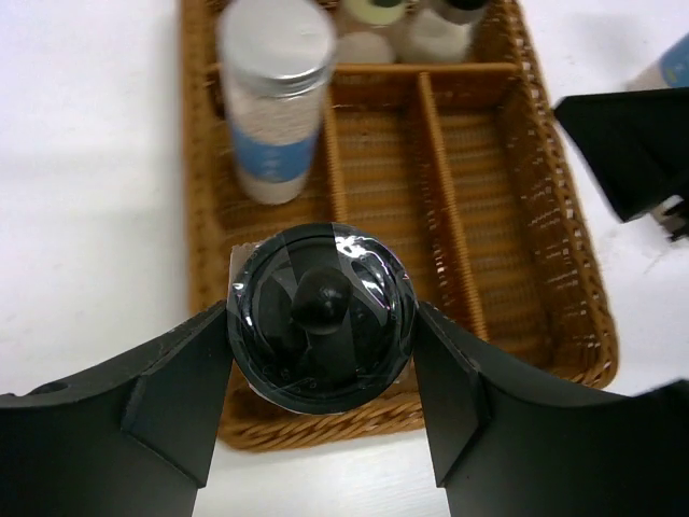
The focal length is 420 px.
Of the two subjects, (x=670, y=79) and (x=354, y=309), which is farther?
(x=670, y=79)

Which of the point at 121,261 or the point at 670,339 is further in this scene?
the point at 670,339

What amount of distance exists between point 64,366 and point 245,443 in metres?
0.154

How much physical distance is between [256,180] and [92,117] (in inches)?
6.67

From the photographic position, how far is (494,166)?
387 mm

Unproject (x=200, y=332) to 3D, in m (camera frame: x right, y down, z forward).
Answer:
(-0.036, 0.018, 0.111)

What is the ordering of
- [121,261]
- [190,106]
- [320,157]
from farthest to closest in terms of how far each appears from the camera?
[320,157] → [121,261] → [190,106]

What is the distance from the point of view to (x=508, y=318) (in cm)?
34.9

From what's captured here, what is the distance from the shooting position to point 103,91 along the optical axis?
360mm

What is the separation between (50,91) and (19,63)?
0.037 m

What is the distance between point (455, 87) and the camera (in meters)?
0.365

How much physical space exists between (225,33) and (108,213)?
0.631ft

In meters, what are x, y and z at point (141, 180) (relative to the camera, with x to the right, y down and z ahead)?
(-0.161, -0.069, 0.344)

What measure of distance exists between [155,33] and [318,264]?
1.201ft

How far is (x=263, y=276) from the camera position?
13.1 cm

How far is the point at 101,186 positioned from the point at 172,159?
60 mm

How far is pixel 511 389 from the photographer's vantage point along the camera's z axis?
0.071 meters

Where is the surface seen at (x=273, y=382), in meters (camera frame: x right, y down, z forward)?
(-0.019, 0.036, 0.127)

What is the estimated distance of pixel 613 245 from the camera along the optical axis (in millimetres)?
394

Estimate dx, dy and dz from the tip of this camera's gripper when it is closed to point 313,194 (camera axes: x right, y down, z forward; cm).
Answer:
(-1.5, -7.6, 20.4)

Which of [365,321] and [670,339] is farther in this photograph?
[670,339]

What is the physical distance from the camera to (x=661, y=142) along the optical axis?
0.194 m

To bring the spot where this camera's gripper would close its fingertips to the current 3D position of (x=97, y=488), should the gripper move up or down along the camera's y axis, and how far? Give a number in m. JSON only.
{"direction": "down", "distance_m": 0.019}

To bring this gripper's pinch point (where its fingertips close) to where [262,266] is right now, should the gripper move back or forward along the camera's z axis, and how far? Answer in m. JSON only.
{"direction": "back", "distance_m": 0.018}

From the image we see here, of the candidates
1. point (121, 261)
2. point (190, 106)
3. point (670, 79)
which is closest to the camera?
point (190, 106)

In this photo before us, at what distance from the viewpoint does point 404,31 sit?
0.362 meters

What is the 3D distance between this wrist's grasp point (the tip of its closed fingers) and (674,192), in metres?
0.168
